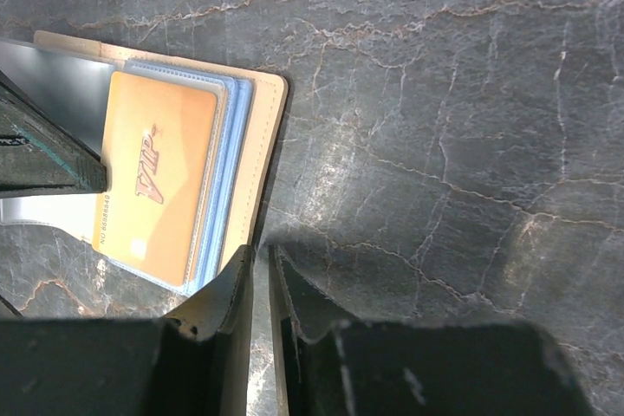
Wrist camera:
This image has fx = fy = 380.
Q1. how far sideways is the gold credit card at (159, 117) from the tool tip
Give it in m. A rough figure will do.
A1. Probably 0.04 m to the left.

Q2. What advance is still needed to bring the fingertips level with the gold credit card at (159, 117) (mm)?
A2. Around 49 mm to go.

